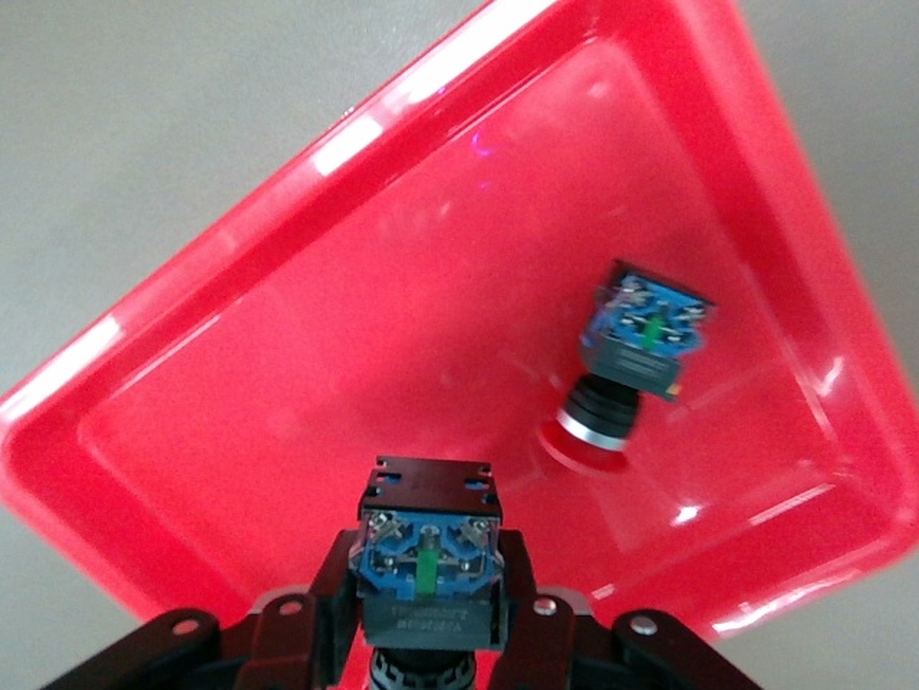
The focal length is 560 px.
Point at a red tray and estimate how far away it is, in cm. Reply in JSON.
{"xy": [361, 331], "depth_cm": 23.1}
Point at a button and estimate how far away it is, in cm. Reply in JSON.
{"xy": [430, 555], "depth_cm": 12.8}
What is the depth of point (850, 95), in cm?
19.4
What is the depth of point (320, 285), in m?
0.224
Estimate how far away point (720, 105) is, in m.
0.171
